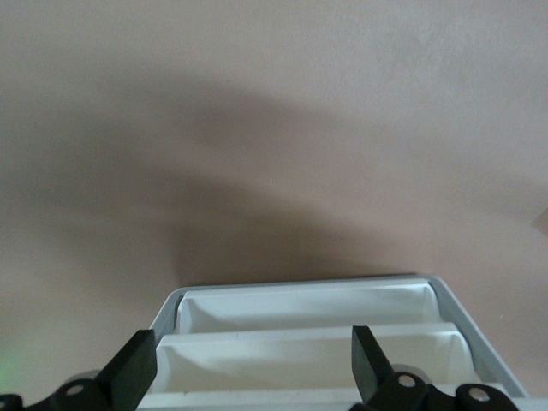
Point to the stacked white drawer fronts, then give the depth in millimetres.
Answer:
(300, 351), 273 millimetres
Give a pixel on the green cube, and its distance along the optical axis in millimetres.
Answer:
Not in this picture.
